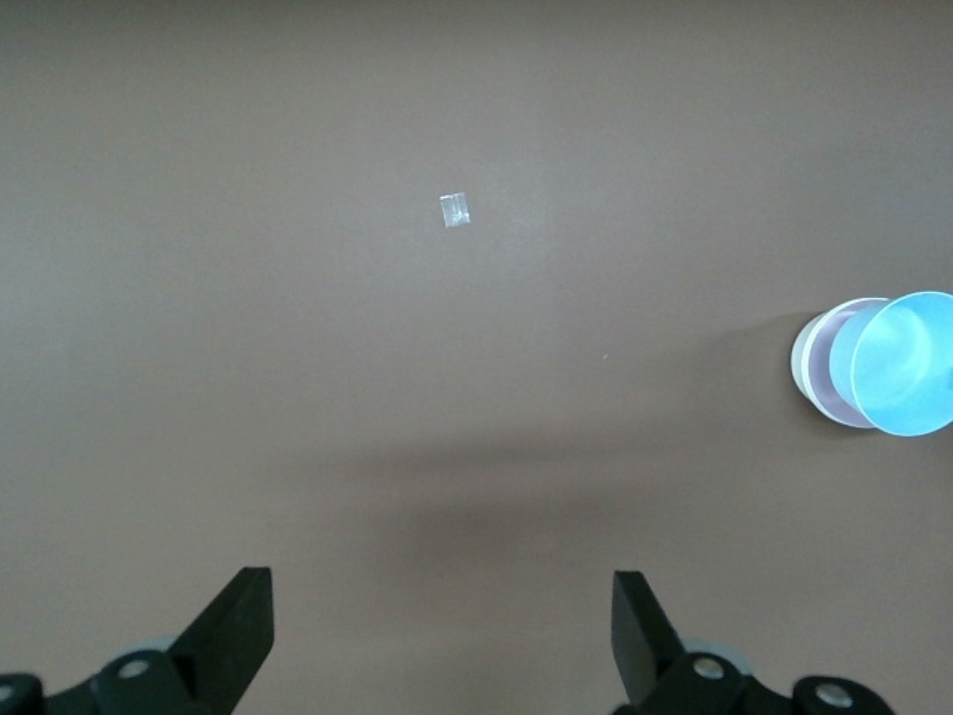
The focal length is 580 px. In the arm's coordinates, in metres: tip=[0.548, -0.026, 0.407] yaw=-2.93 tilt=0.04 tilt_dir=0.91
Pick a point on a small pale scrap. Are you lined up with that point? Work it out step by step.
Small pale scrap: at (454, 204)
Spot straight below the gripper: (484, 379)
Gap right in the picture ≈ -0.025 m
Gap up in the picture ≈ 0.167 m
Picture right, in the arm's axes = (cos(yaw), sin(yaw)) = (cos(-2.93), sin(-2.93)) = (-0.978, -0.210)
Picture up, in the arm's axes = (-sin(yaw), cos(yaw)) = (0.210, -0.978)
Move = gap right × picture right + gap up × picture up = -0.025 × (-0.978, -0.210) + 0.167 × (0.210, -0.978) = (0.060, -0.158) m
New position = tip + move = (0.548, -0.026) + (0.060, -0.158) = (0.608, -0.184) m
Distance to move = √(0.060² + (-0.158)²) = 0.169 m
Lined up (within 0.02 m)? 0.169 ≥ 0.02, so no
